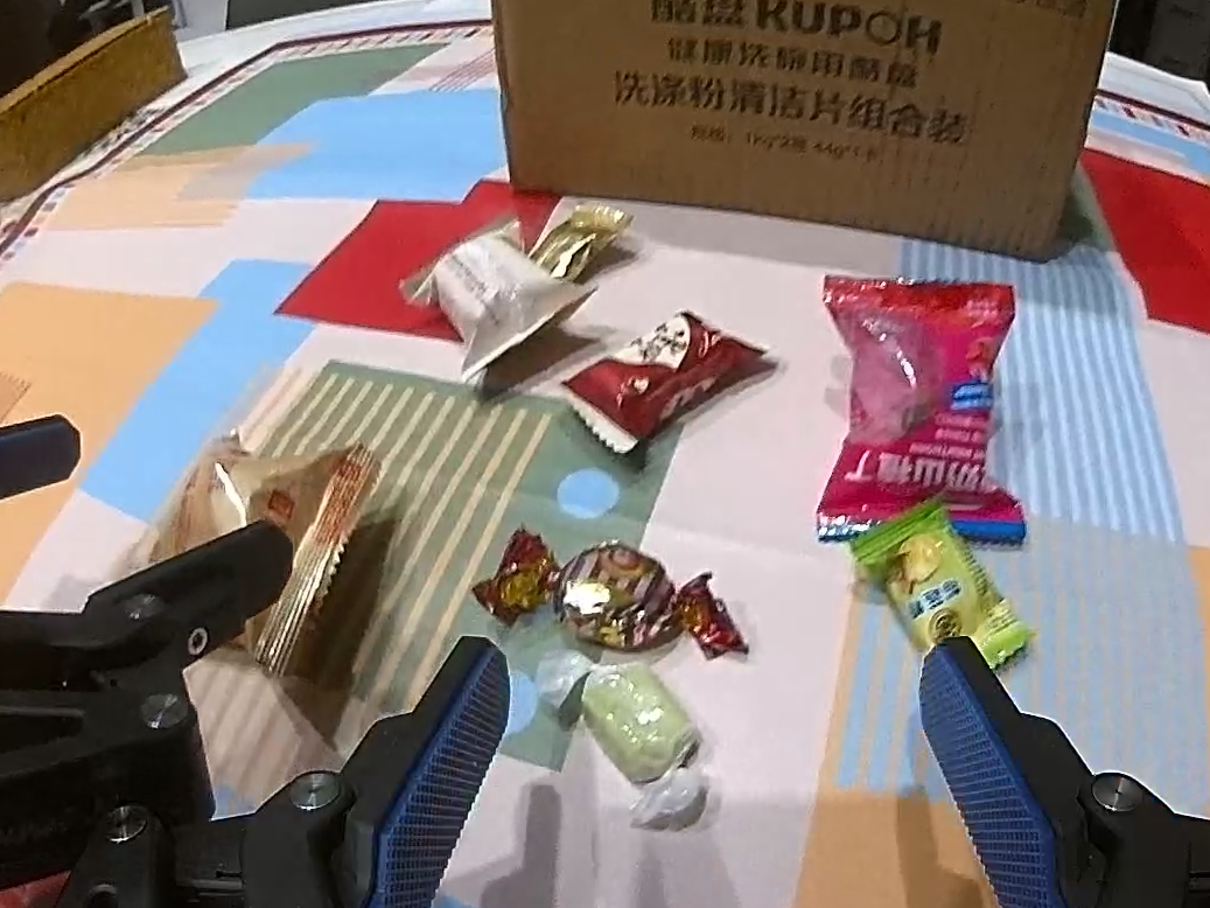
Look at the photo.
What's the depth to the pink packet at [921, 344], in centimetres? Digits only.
18.8
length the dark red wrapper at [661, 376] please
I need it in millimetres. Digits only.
50
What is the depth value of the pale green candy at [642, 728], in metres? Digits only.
0.145
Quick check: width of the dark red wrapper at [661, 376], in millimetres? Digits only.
26
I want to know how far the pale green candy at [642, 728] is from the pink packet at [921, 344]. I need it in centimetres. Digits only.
12.1
